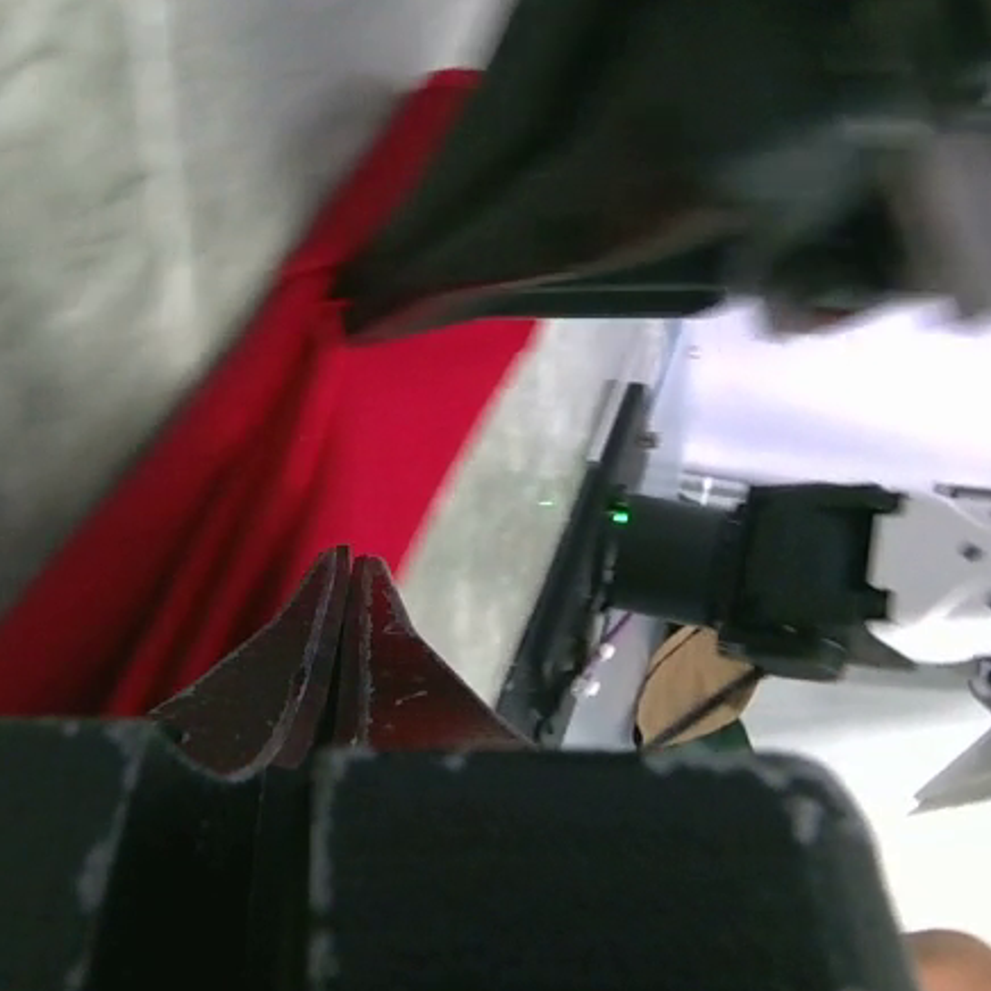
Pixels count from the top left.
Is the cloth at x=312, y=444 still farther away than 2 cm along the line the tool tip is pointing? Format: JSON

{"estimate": true}

